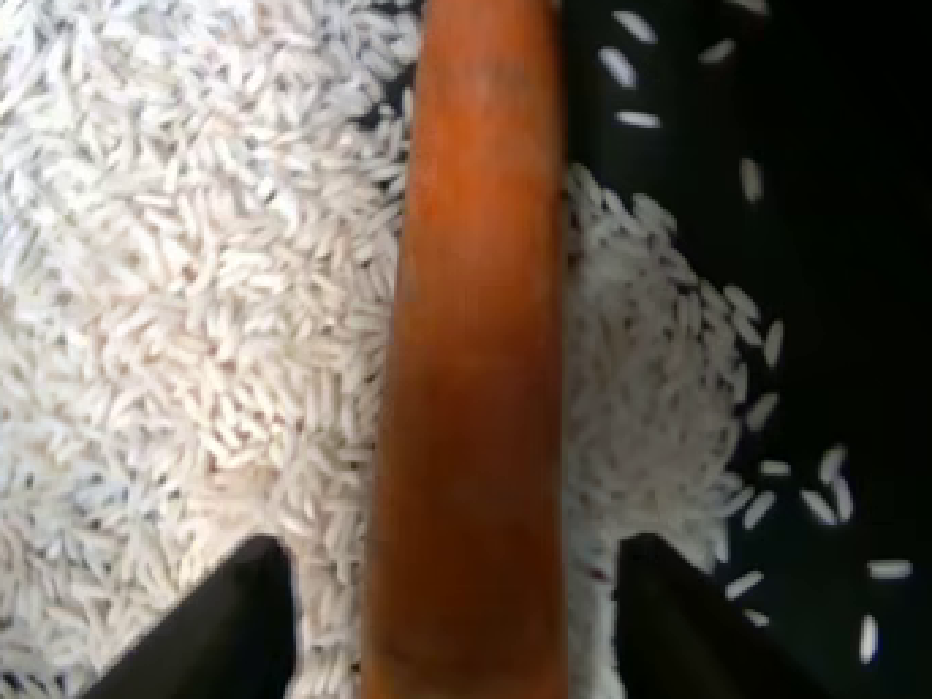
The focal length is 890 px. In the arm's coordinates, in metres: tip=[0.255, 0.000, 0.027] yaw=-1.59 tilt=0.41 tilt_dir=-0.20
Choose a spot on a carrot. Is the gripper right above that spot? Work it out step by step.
Carrot: at (466, 667)
Where the gripper would land: (427, 536)
Gap right in the image ≈ 0.004 m
Gap up in the image ≈ -0.016 m
Image right, in the arm's axes = (cos(yaw), sin(yaw)) = (cos(-1.59), sin(-1.59)) = (-0.019, -1.000)
Image up, in the arm's axes = (-sin(yaw), cos(yaw)) = (1.000, -0.019)
Move = gap right × image right + gap up × image up = 0.004 × (-0.019, -1.000) + (-0.016) × (1.000, -0.019) = (-0.016, -0.004) m
New position = tip + move = (0.255, 0.000) + (-0.016, -0.004) = (0.239, -0.004) m
Length of the move = √((-0.016)² + (-0.004)²) = 0.016 m
Lined up (within 0.02 m)? 0.016 < 0.02, so yes
